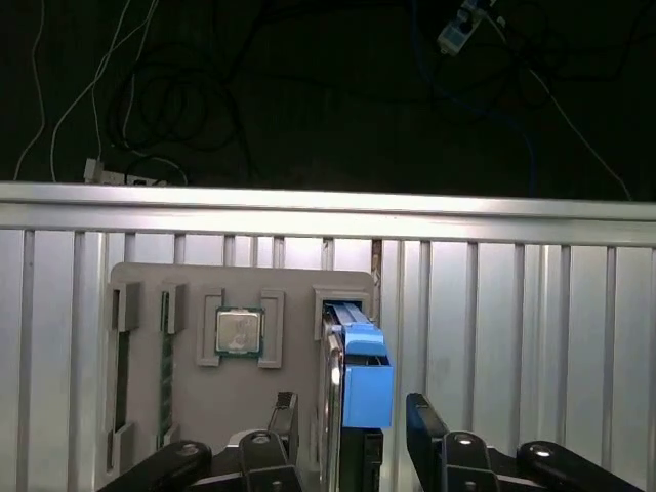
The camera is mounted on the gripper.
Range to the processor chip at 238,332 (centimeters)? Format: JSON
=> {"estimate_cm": 30.6}
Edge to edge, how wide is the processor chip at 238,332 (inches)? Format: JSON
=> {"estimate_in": 1.4}
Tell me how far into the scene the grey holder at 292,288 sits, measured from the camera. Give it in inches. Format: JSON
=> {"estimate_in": 12.6}
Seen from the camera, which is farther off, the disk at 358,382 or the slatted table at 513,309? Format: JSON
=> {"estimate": "slatted table"}
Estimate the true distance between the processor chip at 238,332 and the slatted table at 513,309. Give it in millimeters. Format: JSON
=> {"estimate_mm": 224}
